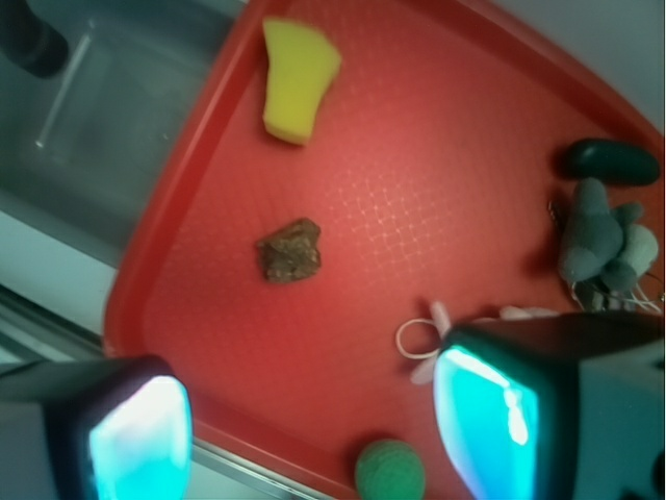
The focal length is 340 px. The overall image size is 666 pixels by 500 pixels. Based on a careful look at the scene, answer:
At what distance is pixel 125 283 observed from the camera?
0.189 metres

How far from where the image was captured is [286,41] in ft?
0.607

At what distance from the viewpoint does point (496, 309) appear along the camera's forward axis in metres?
0.216

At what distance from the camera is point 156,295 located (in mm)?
205

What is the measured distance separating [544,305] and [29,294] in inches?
13.28

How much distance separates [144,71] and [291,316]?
0.181 meters

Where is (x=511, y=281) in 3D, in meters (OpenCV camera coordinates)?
(0.125, 0.017, 0.216)

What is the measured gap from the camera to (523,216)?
0.215m

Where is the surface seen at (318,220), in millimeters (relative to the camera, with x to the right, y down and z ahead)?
(2, -21, 209)

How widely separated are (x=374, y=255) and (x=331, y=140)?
75 mm

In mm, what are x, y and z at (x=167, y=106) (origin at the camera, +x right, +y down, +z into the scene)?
(-94, -93, 211)

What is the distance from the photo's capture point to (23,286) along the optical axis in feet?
0.691

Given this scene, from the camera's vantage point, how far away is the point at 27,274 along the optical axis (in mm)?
210

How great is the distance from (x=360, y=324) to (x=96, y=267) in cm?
17.1

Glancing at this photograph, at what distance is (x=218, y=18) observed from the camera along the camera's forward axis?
0.686 feet

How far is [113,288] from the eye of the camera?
18.9 centimetres

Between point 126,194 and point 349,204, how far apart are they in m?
0.140

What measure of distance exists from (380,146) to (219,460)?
215 millimetres
